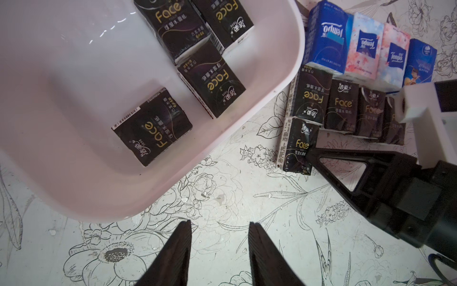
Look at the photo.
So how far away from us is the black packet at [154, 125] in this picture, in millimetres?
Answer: around 158 mm
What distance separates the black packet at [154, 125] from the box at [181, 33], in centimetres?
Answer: around 9.0 cm
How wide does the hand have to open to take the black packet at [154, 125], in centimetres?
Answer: around 6.1 cm
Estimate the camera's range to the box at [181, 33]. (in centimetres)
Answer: around 16.0 cm
